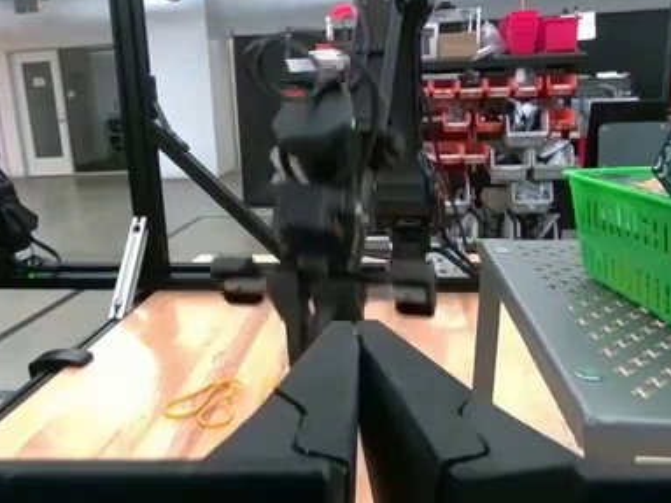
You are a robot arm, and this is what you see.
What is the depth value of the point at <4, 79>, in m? 4.53 m
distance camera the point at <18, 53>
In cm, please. 450 cm
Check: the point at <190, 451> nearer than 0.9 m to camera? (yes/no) yes
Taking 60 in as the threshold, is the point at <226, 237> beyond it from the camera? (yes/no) yes
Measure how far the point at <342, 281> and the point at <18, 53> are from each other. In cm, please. 513 cm
